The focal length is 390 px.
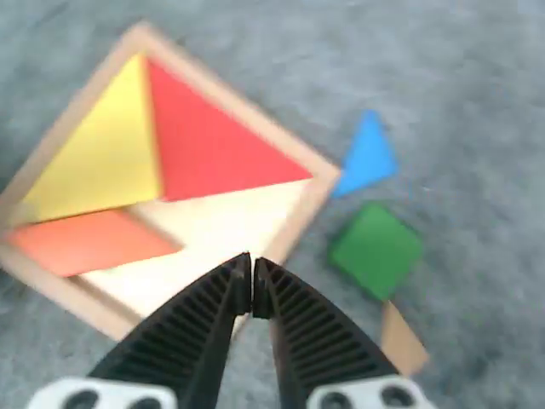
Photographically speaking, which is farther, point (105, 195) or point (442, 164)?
point (442, 164)

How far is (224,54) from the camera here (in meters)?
0.189

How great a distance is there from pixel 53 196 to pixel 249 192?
8.7 centimetres

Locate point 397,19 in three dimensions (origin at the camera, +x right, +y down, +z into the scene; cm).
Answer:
(6.5, -9.1, 19.7)

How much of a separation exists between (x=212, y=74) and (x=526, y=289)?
7.52 inches

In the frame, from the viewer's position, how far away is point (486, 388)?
0.193 metres

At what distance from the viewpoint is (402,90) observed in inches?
7.69

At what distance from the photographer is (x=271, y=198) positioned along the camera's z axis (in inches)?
7.29

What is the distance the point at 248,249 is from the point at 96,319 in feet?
0.241

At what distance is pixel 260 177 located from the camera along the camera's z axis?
18.0cm

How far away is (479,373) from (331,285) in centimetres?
8.6

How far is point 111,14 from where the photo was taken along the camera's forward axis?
18.7 centimetres

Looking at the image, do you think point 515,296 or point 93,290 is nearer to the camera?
point 93,290

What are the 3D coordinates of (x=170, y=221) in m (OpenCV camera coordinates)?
(-0.046, 0.011, 0.183)

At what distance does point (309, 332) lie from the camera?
0.094 meters

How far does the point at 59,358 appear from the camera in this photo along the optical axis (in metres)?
0.179
